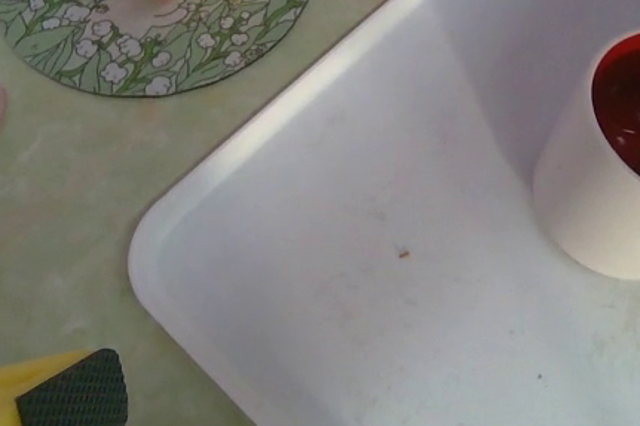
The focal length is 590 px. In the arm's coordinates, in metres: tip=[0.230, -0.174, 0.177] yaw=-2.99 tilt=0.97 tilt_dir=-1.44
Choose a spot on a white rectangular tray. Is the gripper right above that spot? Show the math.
White rectangular tray: pixel (336, 297)
Where the gripper would land: (388, 409)
Error right in the picture: about -0.024 m
Error up in the picture: about 0.046 m
Picture right, in the arm's axes = (cos(yaw), sin(yaw)) = (cos(-2.99), sin(-2.99)) = (-0.989, -0.151)
Picture up, in the arm's axes = (-sin(yaw), cos(yaw)) = (0.151, -0.989)
Move = error right * picture right + error up * picture up = -0.024 * (-0.989, -0.151) + 0.046 * (0.151, -0.989) = (0.031, -0.042) m
New position = tip + move = (0.230, -0.174) + (0.031, -0.042) = (0.261, -0.216) m
Distance to move = sqrt(0.031^2 + (-0.042)^2) = 0.052 m
Lined up (within 0.02 m)? 0.052 >= 0.02, so no
